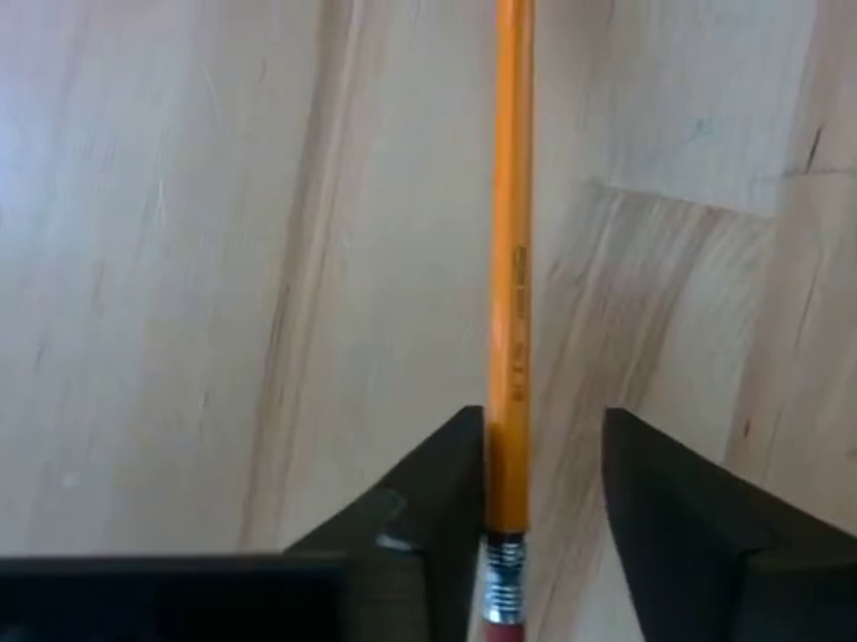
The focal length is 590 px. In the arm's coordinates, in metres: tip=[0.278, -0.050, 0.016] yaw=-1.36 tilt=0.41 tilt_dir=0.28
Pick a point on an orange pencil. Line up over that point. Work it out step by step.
Orange pencil: pixel (507, 412)
Going straight down, the gripper lands at: (538, 419)
Offset right in the picture: about -0.006 m
Offset up in the picture: about 0.004 m
Picture right, in the arm's axes = (cos(yaw), sin(yaw)) = (cos(-1.36), sin(-1.36)) = (0.209, -0.978)
Picture up, in the arm's axes = (-sin(yaw), cos(yaw)) = (0.978, 0.209)
Move = offset right * picture right + offset up * picture up = -0.006 * (0.209, -0.978) + 0.004 * (0.978, 0.209) = (0.003, 0.007) m
Target = tip + move = (0.278, -0.050) + (0.003, 0.007) = (0.281, -0.043) m
Length of the move = sqrt(0.003^2 + 0.007^2) = 0.008 m
Already lined up (within 0.02 m)? 0.008 < 0.02, so yes
